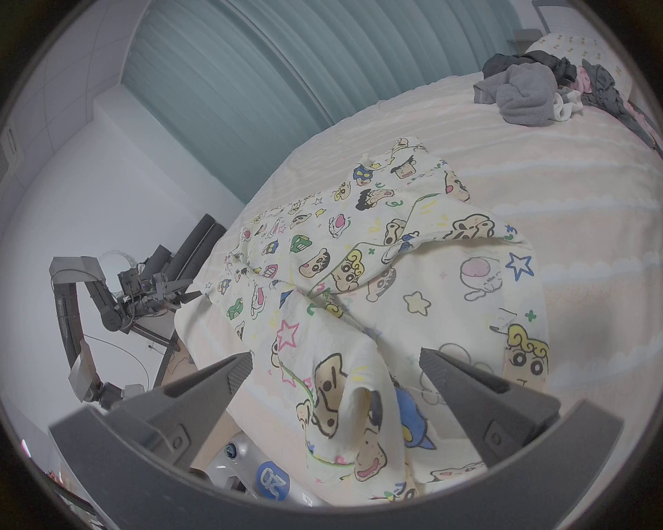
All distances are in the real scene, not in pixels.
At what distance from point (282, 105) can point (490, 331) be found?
5.923 feet

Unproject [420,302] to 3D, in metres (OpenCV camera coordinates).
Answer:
(0.074, 0.030, 0.136)

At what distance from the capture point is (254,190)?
2.052m

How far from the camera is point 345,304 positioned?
174mm

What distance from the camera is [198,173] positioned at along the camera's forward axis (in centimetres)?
174.9

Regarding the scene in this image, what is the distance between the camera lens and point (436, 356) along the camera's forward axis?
0.242ft

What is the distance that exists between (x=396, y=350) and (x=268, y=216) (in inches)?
19.20

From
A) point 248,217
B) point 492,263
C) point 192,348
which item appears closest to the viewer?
point 492,263

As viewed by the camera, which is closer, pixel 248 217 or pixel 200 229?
pixel 248 217

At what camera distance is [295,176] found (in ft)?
2.092

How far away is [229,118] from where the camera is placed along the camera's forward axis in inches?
49.69

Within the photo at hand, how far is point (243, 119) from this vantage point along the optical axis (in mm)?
1282

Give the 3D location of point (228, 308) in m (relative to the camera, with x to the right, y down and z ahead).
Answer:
(-0.197, 0.082, 0.310)

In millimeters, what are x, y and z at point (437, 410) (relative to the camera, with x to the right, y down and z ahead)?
(66, 89, 82)

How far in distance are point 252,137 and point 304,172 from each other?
1.427 meters

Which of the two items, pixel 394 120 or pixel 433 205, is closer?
pixel 433 205

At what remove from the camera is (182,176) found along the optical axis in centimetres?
161.0

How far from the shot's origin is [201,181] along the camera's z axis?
1.796 meters

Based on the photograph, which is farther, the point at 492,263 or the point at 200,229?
the point at 200,229

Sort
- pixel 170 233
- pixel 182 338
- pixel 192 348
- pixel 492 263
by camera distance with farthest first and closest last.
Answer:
pixel 170 233
pixel 182 338
pixel 192 348
pixel 492 263

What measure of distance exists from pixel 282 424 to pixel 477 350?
0.581 ft

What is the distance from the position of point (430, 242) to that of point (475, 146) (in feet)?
0.692

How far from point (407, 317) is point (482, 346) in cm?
5.9
